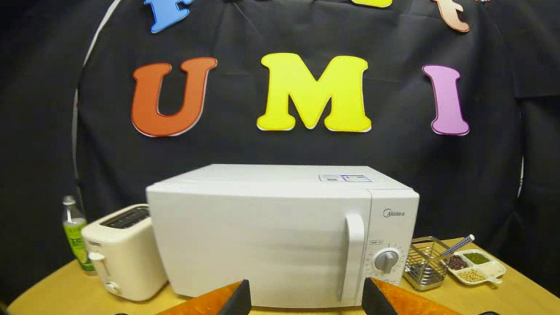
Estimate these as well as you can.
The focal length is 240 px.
1. Let me know the depth of the microwave oven seen at [279, 235]. (in meters)
0.294 m
2. Let me know the depth of the toaster seen at [122, 250]. (in meters)
0.289 m
3. Let me know the depth of the divided dish seen at [475, 266]. (in meters)
0.327 m
4. Let me know the depth of the dial seen at [386, 261]. (in meters)
0.272 m
5. Let me know the depth of the spot at pixel [452, 201]. (in meters)
0.635 m
6. Let me know the depth of the spot at pixel [157, 37]. (in meters)
0.708 m
7. How far is the spot at pixel [206, 140] located from the spot at pixel [331, 111]? (in meters)
0.391 m
8. What is the depth value of the spot at pixel [148, 108]? (in meters)
0.711 m
